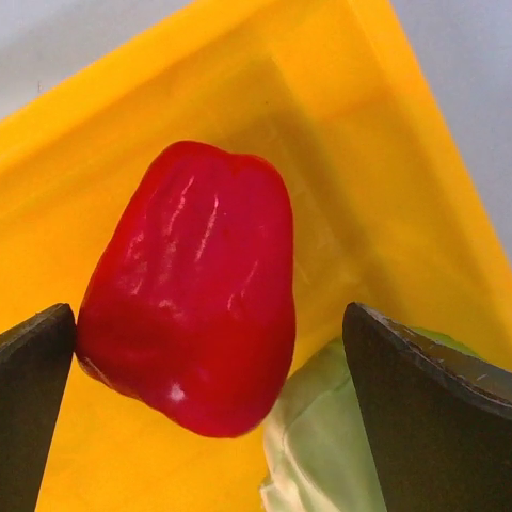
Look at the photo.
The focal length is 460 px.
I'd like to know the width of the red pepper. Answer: about 2.5 in
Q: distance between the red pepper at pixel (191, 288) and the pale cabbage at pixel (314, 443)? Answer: about 2.6 in
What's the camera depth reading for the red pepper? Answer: about 5.2 in
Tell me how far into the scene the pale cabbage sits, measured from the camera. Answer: about 5.8 in
